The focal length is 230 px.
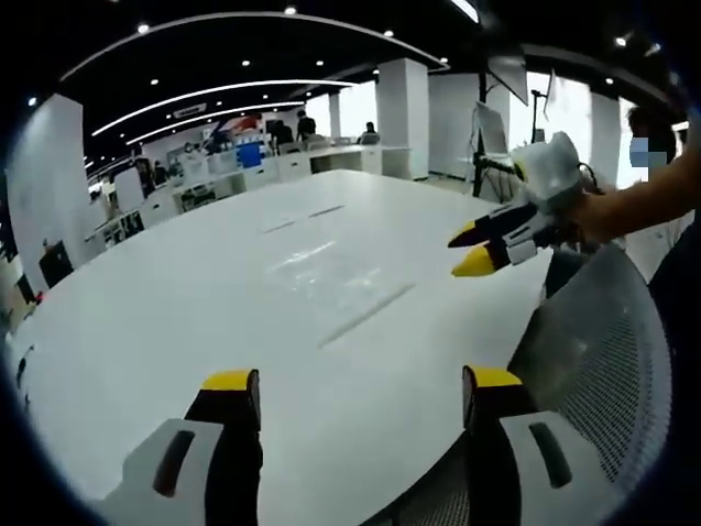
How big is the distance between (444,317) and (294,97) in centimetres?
785.2

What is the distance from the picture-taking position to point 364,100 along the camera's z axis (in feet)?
17.208

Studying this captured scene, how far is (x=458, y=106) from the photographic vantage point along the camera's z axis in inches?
162.79

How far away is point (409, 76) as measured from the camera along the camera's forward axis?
3813 millimetres

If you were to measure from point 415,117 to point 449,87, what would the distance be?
138.1 cm

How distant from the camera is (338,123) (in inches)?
237.89

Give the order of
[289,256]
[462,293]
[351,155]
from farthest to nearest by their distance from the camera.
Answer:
[351,155] → [289,256] → [462,293]

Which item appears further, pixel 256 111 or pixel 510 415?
pixel 256 111

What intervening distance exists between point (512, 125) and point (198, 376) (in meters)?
5.402

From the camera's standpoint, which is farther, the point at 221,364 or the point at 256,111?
the point at 256,111

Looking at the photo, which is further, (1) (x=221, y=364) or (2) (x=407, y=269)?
(2) (x=407, y=269)

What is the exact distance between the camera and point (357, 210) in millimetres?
695

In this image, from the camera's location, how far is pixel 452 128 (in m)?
4.465

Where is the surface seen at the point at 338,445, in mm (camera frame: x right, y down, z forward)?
(-12, 165, 163)

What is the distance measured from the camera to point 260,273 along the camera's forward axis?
422mm

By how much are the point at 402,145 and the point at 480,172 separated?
438.6 centimetres

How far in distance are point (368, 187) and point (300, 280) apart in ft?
2.228

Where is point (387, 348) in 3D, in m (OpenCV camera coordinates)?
(0.044, 0.101, 0.262)

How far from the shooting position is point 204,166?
2253mm

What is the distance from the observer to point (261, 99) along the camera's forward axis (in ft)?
17.701

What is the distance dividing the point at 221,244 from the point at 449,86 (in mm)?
6126

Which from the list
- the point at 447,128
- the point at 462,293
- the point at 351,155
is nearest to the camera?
the point at 462,293

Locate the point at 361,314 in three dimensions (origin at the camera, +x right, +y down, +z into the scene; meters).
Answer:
(0.015, 0.070, 0.316)
